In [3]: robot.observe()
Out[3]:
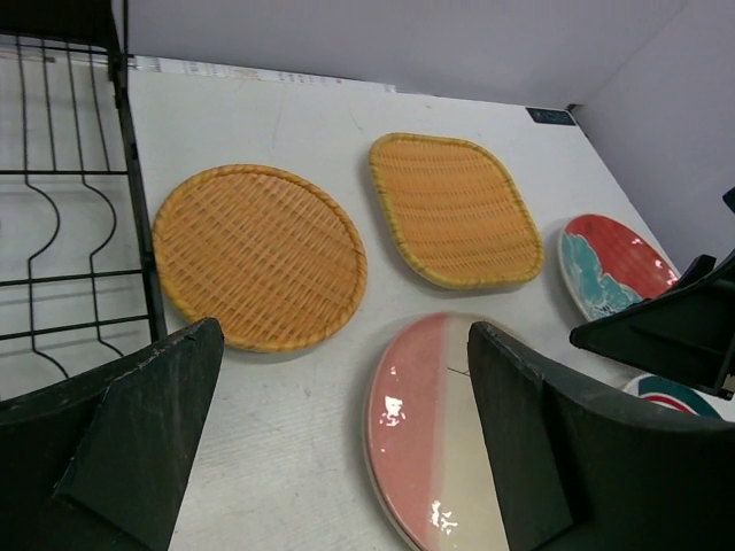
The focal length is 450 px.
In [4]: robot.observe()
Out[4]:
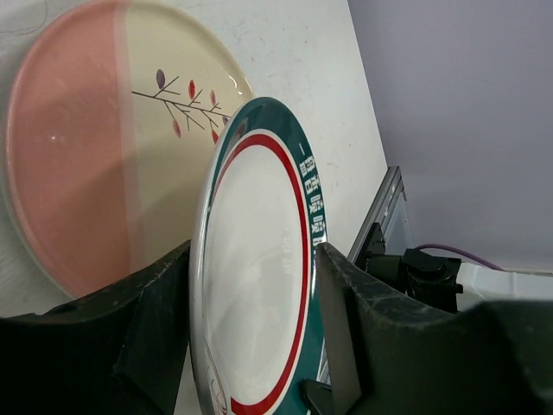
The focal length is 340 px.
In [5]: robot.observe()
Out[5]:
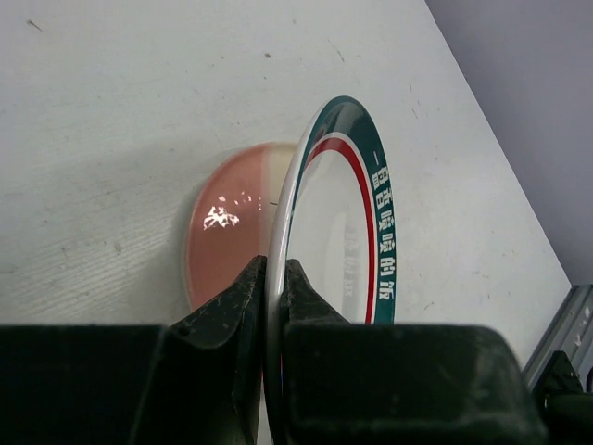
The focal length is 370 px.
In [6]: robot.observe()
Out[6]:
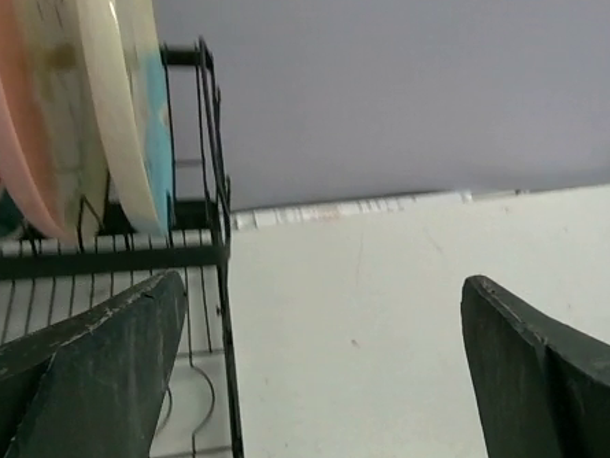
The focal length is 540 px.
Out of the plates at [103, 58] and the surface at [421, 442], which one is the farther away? surface at [421, 442]
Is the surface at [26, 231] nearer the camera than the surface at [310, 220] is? Yes.
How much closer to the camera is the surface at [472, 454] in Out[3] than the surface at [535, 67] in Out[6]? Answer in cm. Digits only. 23.8
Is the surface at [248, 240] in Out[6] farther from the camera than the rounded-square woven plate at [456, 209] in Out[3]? Yes.
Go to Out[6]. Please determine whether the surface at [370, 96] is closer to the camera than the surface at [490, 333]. No.
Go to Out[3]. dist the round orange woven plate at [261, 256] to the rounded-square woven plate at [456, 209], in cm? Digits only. 23.8
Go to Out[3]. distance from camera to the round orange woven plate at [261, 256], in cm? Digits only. 38.3
